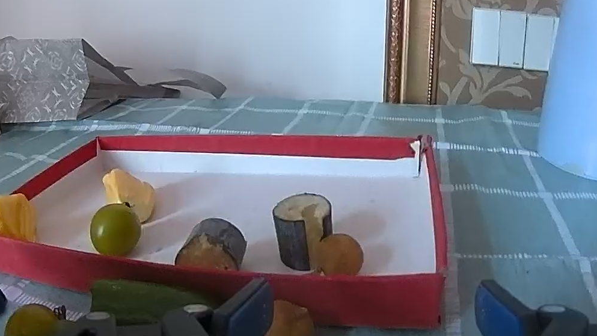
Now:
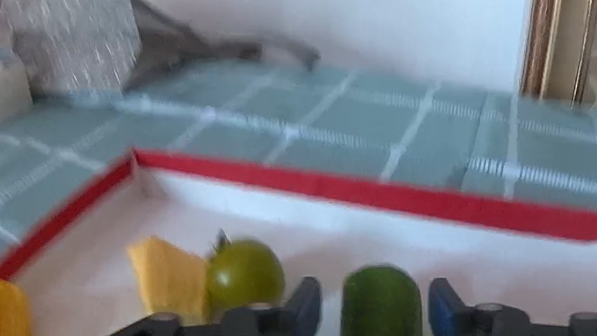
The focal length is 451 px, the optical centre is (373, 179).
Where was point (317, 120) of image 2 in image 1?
[222, 124]
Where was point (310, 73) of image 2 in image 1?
[218, 99]
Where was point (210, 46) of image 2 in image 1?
[141, 87]
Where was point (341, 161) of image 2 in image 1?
hidden
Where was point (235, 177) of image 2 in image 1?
[166, 147]
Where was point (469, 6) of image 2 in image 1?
[343, 42]
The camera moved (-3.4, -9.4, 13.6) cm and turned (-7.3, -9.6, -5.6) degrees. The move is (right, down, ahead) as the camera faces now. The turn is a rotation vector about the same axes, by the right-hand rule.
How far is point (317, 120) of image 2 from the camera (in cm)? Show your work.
In image 1: (222, 124)
Lens distortion: too large to triangulate
Estimated depth: about 40.0 cm
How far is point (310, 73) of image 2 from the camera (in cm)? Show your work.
In image 1: (218, 99)
Lens distortion: too large to triangulate
Estimated depth: about 50.6 cm
